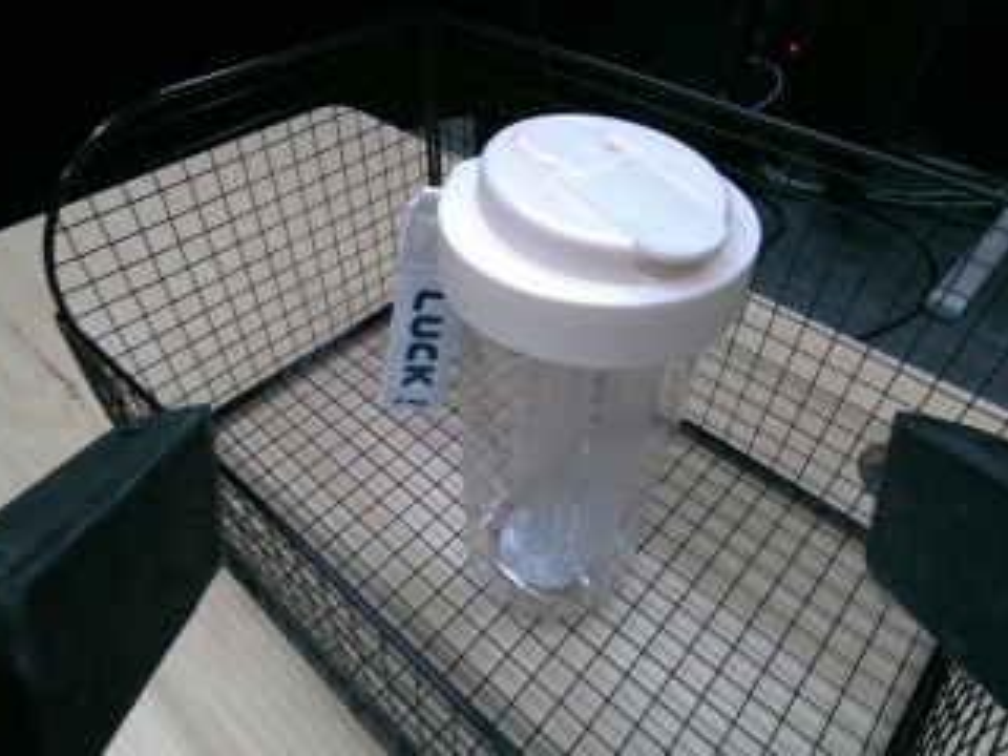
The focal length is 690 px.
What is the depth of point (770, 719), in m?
0.250
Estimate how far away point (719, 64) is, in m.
1.462
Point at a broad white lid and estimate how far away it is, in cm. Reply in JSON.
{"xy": [600, 231], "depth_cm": 15.4}
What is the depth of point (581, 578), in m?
0.251
